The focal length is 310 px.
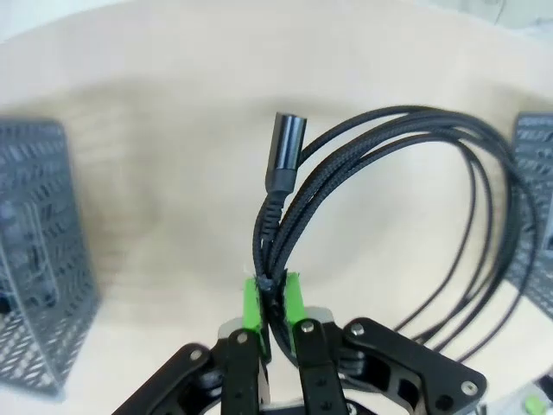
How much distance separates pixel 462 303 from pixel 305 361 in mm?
344

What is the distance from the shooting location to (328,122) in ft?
0.831

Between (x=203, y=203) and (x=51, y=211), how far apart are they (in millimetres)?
131

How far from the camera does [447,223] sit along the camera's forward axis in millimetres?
298

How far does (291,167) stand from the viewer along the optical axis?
125mm

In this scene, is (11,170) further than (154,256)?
No

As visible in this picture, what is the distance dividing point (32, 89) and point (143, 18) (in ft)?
0.411

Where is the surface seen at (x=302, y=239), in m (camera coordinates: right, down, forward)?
(0.023, 0.024, 0.285)

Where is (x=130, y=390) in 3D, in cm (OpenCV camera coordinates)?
(-19.1, 23.2, 33.1)

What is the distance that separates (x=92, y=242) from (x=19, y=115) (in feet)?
0.485

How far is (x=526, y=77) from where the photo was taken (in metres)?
0.252

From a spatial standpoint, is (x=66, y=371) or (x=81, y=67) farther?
(x=81, y=67)

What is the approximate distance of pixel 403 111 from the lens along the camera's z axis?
25.4 centimetres

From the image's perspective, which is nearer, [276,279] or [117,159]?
[276,279]

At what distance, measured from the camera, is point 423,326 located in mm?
341

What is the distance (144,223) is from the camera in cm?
26.5

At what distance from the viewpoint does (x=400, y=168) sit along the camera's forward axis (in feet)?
0.894

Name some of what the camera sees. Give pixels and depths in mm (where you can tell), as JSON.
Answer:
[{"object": "cable", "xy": [365, 143]}, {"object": "chunky black plug", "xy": [285, 151], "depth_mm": 123}]
